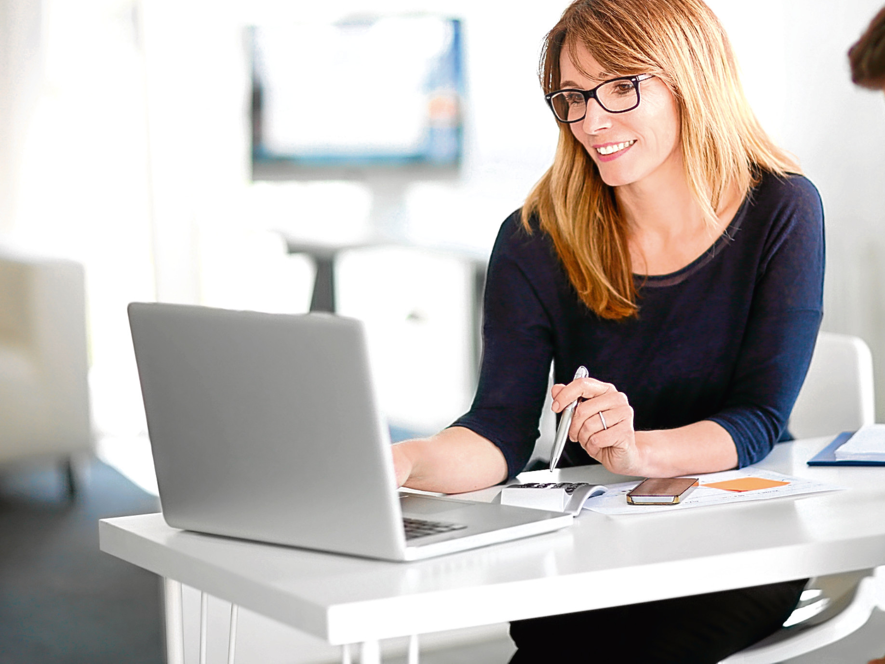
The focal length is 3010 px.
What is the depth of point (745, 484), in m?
3.550
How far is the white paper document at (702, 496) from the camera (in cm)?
348.3
